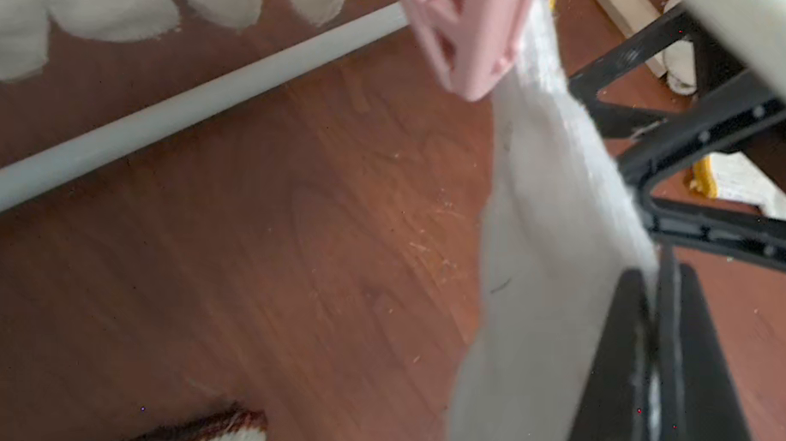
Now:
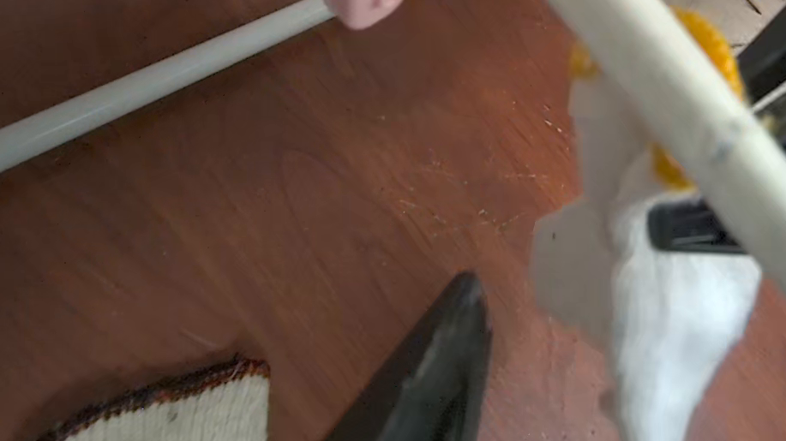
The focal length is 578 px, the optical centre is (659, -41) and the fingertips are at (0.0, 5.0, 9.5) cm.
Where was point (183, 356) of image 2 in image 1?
[180, 404]
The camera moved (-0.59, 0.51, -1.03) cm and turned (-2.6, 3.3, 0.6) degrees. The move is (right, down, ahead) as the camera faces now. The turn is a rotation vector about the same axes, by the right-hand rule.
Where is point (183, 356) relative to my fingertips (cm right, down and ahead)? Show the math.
Match in image 1: (180, 404)
Lens distortion: small
Without the rotation = (180, 404) rotated by (2.6, -3.3, -0.6) degrees = (144, 390)
Disparity in x = 144 − 183 = -39 px
Pixels from centre = 144 − 659 = -515 px
Depth = (focal length × move right − pixels from centre × move ahead) ÷ disparity = (578 × (-0.59) − (-515) × (-1.03)) ÷ (-39) = (-341.02 − 530.45) ÷ (-39) = -871.47 ÷ (-39) = 22.3 cm
Right of the camera ≈ -18.5 cm
Down from the camera ≈ 14.4 cm
From the fingertips = (right, down, depth) − fingertips = (-18.5, 14.4, 22.3) − (0.0, 5.0, 9.5) = (-18.5, 9.4, 12.8) cm
Is that point where the fingertips would close? no
